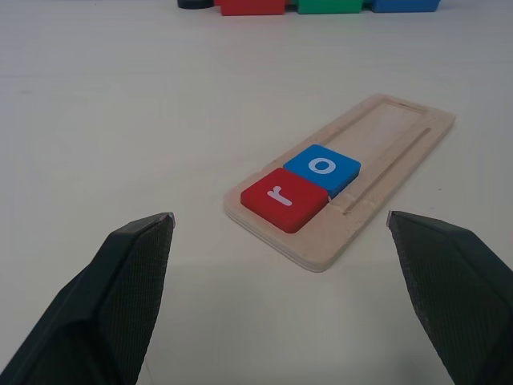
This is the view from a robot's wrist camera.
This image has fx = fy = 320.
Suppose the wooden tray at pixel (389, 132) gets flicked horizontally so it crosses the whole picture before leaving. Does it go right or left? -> Left.
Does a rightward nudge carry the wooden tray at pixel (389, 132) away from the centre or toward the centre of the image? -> Away from the centre.
